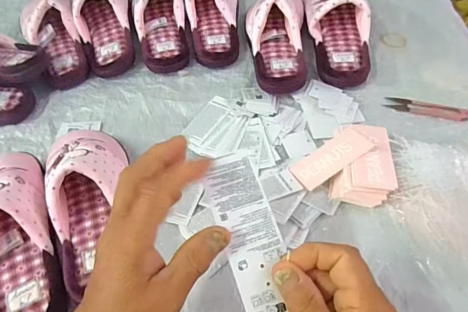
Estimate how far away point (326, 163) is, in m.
0.451
